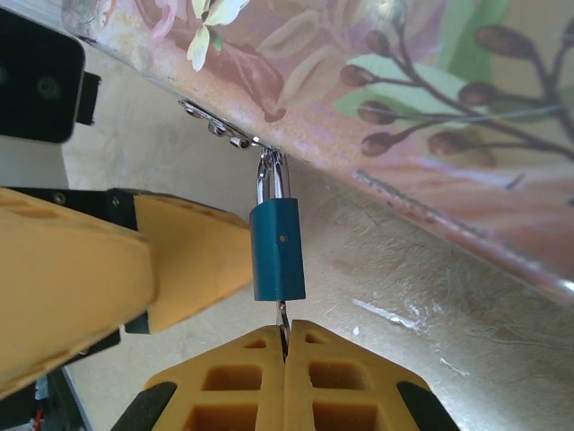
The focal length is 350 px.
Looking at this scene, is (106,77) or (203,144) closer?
(203,144)

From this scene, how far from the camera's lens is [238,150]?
0.196 meters

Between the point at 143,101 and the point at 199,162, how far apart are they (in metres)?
0.108

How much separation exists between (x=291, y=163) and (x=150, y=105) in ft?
0.554

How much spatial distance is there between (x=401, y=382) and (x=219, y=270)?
79mm

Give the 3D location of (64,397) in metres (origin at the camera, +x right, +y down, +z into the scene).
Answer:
(-0.209, 0.174, 0.331)

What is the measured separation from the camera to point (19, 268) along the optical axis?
0.224ft

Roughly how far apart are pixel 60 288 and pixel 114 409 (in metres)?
0.261

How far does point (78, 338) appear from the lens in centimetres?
7.1

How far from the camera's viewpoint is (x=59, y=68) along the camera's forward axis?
0.451 feet

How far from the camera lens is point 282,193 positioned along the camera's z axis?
88 mm

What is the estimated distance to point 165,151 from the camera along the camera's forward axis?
25.4 cm

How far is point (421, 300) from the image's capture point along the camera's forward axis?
120mm

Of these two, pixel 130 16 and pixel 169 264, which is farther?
pixel 169 264

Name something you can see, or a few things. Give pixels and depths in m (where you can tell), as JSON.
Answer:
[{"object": "small blue padlock", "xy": [278, 251], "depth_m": 0.084}, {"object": "key", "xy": [283, 316]}, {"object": "pink illustrated tin box", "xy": [430, 117]}]

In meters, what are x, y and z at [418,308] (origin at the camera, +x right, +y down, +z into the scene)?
(0.046, 0.032, 0.120)

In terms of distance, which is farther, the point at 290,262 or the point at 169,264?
the point at 169,264

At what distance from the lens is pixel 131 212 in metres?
0.144
